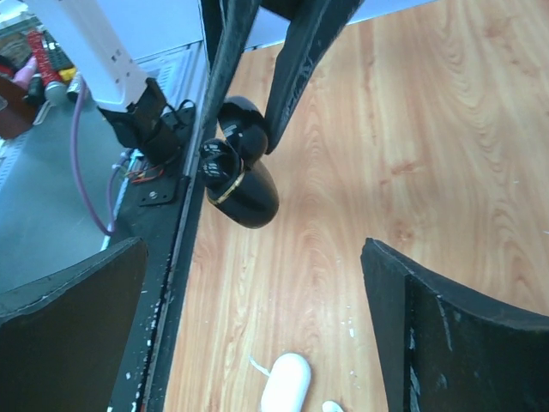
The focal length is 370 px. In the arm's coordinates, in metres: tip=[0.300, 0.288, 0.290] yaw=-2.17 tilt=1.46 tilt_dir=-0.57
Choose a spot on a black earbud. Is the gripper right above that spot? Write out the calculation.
Black earbud: at (242, 193)
Spot straight below the gripper: (343, 365)
Gap right in the image ≈ 0.000 m
Gap up in the image ≈ 0.019 m
Image right, in the arm's axes = (cos(yaw), sin(yaw)) = (cos(-2.17), sin(-2.17)) = (-0.564, -0.826)
Image up, in the arm's axes = (-sin(yaw), cos(yaw)) = (0.826, -0.564)
Move = gap right * image right + gap up * image up = 0.000 * (-0.564, -0.826) + 0.019 * (0.826, -0.564) = (0.016, -0.011) m
New position = tip + move = (0.300, 0.288) + (0.016, -0.011) = (0.316, 0.277) m
Length of the move = sqrt(0.016^2 + (-0.011)^2) = 0.019 m
Lined up (within 0.02 m)? 0.019 < 0.02, so yes
